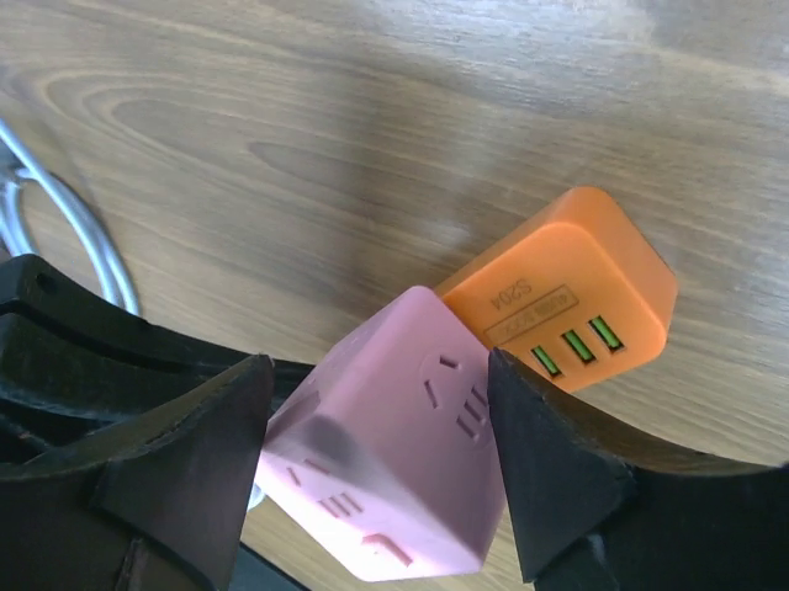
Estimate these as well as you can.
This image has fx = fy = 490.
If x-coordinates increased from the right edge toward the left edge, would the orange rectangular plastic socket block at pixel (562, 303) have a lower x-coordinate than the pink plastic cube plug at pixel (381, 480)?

yes

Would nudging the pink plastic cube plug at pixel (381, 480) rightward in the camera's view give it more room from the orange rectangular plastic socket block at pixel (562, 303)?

no

